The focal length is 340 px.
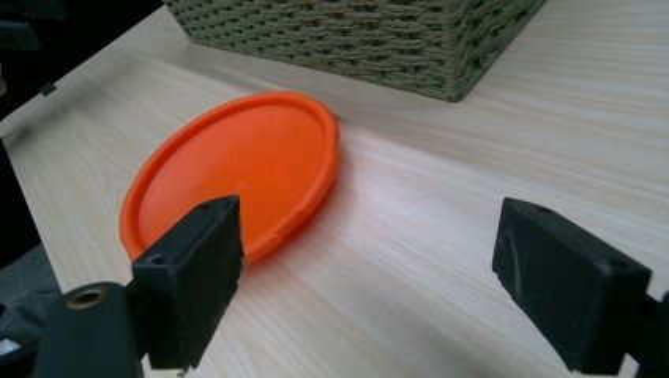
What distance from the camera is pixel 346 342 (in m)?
0.15

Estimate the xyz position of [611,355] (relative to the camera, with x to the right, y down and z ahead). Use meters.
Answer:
(0.052, 0.031, 0.064)

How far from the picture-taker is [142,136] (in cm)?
32.9

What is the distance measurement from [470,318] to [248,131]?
0.19 m

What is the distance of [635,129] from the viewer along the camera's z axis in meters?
0.16

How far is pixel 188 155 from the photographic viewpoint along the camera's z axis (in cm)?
25.4

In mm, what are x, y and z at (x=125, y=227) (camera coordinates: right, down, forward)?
(-133, 25, 218)

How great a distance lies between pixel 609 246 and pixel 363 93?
0.20 m

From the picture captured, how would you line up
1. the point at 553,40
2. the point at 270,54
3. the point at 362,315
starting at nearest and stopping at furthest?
the point at 362,315
the point at 553,40
the point at 270,54

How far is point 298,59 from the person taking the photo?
0.30 meters

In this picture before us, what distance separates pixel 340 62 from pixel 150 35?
41.2 cm

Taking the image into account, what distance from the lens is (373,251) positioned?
17.1 cm

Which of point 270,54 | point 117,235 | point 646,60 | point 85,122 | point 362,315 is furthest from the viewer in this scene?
point 85,122

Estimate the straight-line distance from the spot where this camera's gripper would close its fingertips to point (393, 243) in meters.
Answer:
0.06

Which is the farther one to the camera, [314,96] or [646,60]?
[314,96]

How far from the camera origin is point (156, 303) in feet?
0.21

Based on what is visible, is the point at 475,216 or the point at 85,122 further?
the point at 85,122

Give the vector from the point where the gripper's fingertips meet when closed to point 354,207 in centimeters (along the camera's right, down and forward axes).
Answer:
(0.2, 0.4, 7.8)

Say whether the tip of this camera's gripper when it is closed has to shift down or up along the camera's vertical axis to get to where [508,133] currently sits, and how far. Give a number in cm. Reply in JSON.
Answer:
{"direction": "up", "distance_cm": 3.6}

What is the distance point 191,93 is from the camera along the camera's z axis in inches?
13.61

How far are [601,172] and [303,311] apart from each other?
0.493ft

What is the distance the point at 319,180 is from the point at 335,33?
0.395ft

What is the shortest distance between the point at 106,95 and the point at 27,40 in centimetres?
9.8

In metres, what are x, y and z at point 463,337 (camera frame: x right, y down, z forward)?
(0.051, 0.059, 0.134)

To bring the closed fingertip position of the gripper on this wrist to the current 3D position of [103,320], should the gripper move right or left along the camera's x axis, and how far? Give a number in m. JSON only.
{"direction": "left", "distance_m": 0.046}

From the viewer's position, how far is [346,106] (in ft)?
0.81
